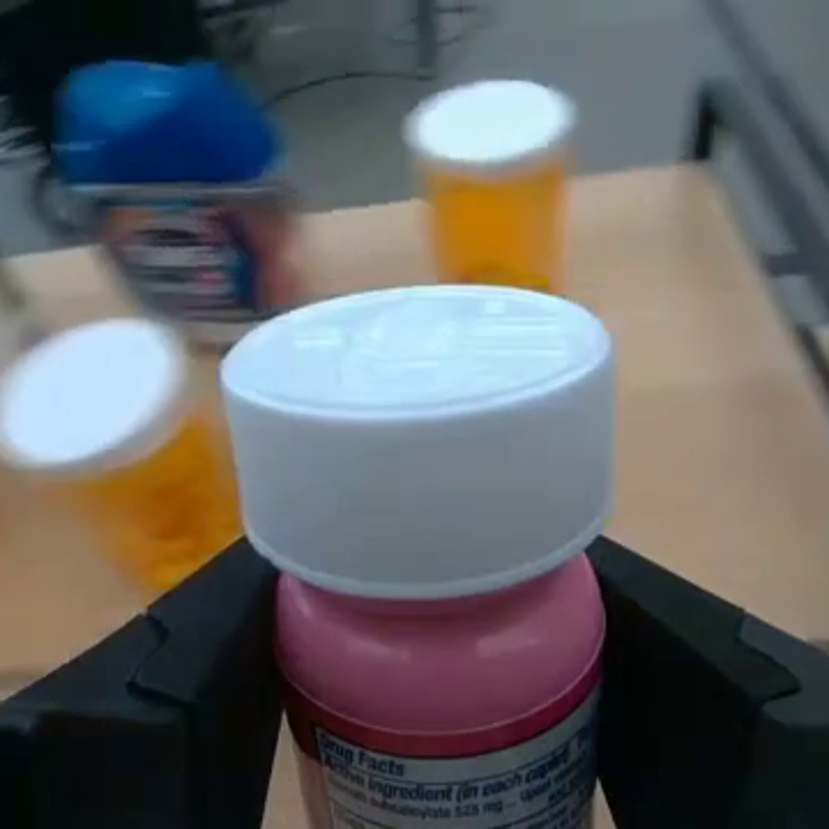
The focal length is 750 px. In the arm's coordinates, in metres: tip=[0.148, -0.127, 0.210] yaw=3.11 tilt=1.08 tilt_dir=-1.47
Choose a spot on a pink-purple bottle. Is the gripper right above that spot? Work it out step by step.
Pink-purple bottle: pixel (417, 461)
Spot straight below the gripper: (430, 548)
Error right in the image ≈ 0.006 m
Error up in the image ≈ -0.017 m (measured parallel to the ground, though from here the point appears above the landing spot)
Image right, in the arm's axes = (cos(yaw), sin(yaw)) = (cos(3.11), sin(3.11)) = (-1.000, 0.032)
Image up, in the arm's axes = (-sin(yaw), cos(yaw)) = (-0.032, -1.000)
Move = error right × image right + error up × image up = 0.006 × (-1.000, 0.032) + (-0.017) × (-0.032, -1.000) = (-0.005, 0.017) m
Goal = tip + move = (0.148, -0.127) + (-0.005, 0.017) = (0.143, -0.110) m
Length of the move = √((-0.005)² + 0.017²) = 0.018 m
Lined up (within 0.02 m)? 0.018 < 0.02, so yes
